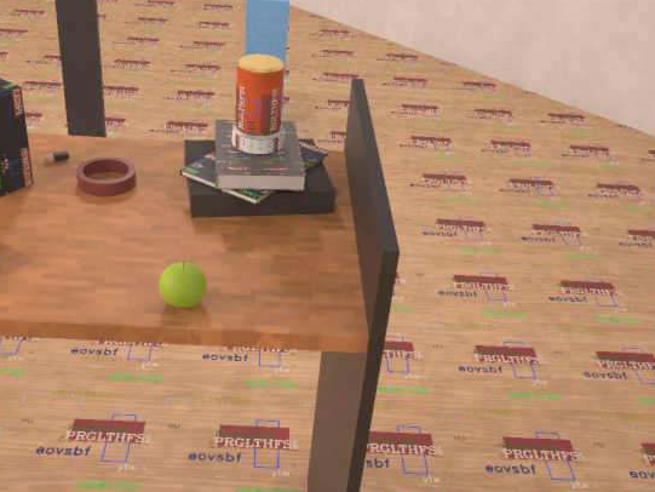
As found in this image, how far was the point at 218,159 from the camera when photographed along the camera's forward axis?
4.099 feet

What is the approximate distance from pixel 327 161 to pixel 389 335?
1.177 metres

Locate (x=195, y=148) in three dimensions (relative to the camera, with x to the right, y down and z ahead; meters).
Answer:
(-0.229, -0.169, 1.356)

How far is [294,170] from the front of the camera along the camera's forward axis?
1.241m

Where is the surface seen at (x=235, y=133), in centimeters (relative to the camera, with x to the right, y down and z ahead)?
(-14.9, -18.1, 126.7)

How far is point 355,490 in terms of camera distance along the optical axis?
3.871 feet

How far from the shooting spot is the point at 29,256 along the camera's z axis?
3.653ft

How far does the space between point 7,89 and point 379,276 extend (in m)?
0.655

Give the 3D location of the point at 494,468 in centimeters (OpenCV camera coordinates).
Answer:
(44.1, 58.8, 209.2)

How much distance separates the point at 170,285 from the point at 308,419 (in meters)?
1.248

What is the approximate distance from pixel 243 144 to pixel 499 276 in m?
1.789

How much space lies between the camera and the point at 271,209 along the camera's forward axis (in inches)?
49.67

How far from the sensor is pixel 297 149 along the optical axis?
1303mm

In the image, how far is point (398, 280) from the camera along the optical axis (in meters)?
2.784

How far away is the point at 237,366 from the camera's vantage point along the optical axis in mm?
2330

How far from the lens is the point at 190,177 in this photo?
4.144ft
